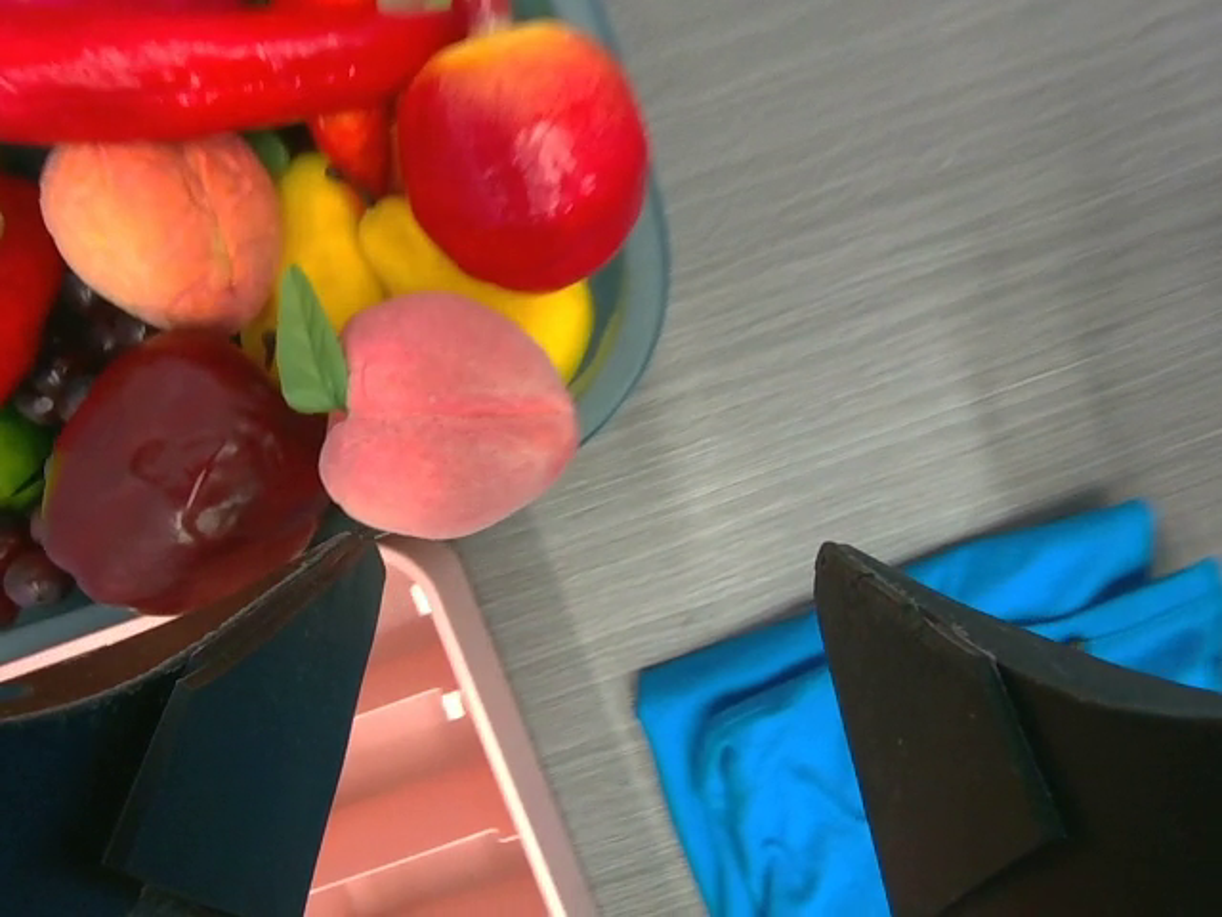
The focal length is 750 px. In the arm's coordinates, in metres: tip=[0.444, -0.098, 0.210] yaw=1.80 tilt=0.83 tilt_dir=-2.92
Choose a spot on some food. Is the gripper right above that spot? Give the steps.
Food: pixel (167, 228)
Spot straight below the gripper: (599, 483)
Error right in the picture ≈ -0.121 m
Error up in the picture ≈ 0.083 m
Picture right, in the arm's axes = (cos(yaw), sin(yaw)) = (cos(1.80), sin(1.80)) = (-0.227, 0.974)
Picture up, in the arm's axes = (-sin(yaw), cos(yaw)) = (-0.974, -0.227)
Move = error right × picture right + error up × picture up = -0.121 × (-0.227, 0.974) + 0.083 × (-0.974, -0.227) = (-0.053, -0.137) m
Target = tip + move = (0.444, -0.098) + (-0.053, -0.137) = (0.391, -0.235) m
Distance to move = √((-0.053)² + (-0.137)²) = 0.147 m
Lined up (within 0.02 m)? 0.147 ≥ 0.02, so no
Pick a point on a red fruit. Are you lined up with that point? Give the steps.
Red fruit: pixel (184, 491)
Spot straight below the gripper: (599, 483)
Error right in the picture ≈ -0.115 m
Error up in the picture ≈ 0.008 m
Picture right, in the arm's axes = (cos(yaw), sin(yaw)) = (cos(1.80), sin(1.80)) = (-0.227, 0.974)
Picture up, in the arm's axes = (-sin(yaw), cos(yaw)) = (-0.974, -0.227)
Move = error right × picture right + error up × picture up = -0.115 × (-0.227, 0.974) + 0.008 × (-0.974, -0.227) = (0.018, -0.114) m
Target = tip + move = (0.444, -0.098) + (0.018, -0.114) = (0.462, -0.212) m
Distance to move = √(0.018² + (-0.114)²) = 0.115 m
Lined up (within 0.02 m)? 0.115 ≥ 0.02, so no
